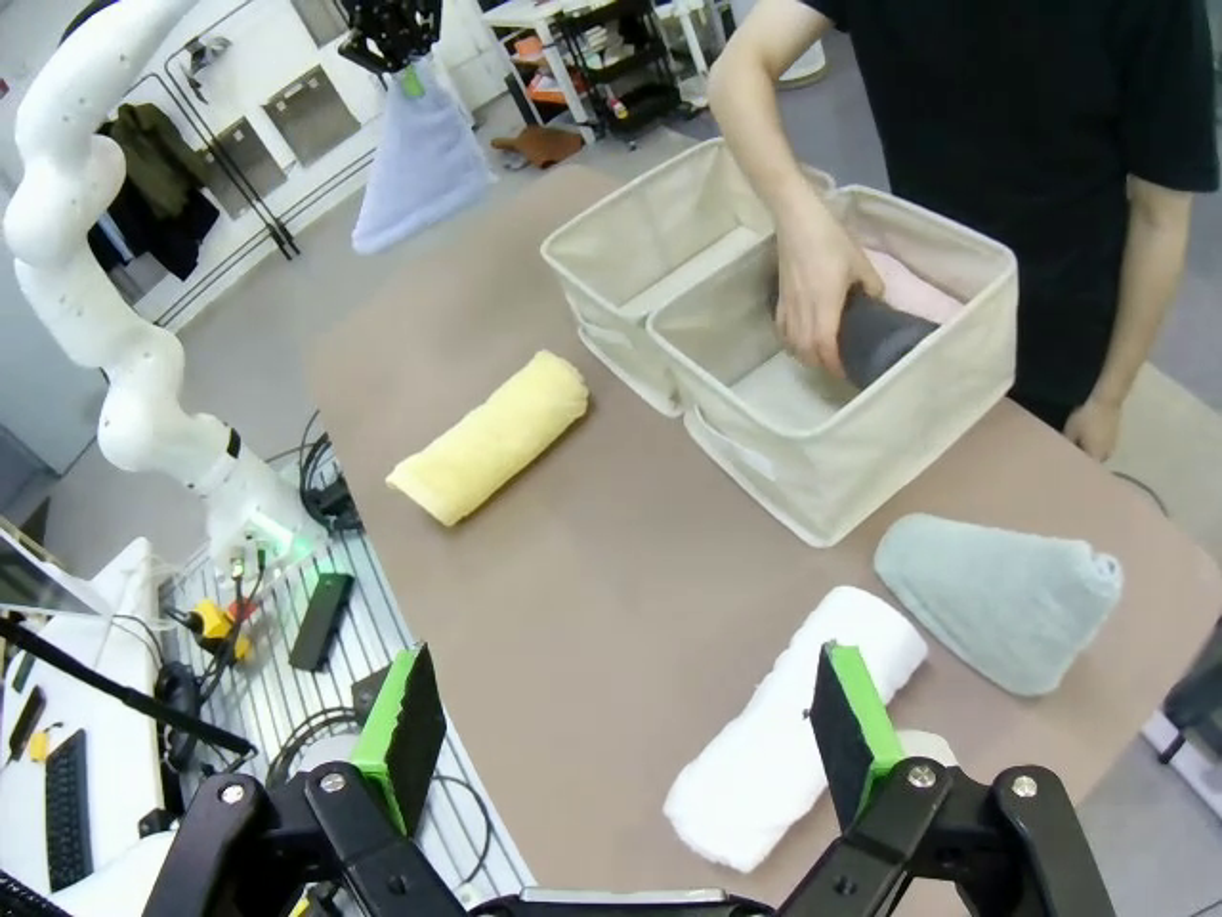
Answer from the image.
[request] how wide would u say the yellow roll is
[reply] 8 cm
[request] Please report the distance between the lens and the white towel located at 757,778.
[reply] 42 cm
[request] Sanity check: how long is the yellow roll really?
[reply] 21 cm
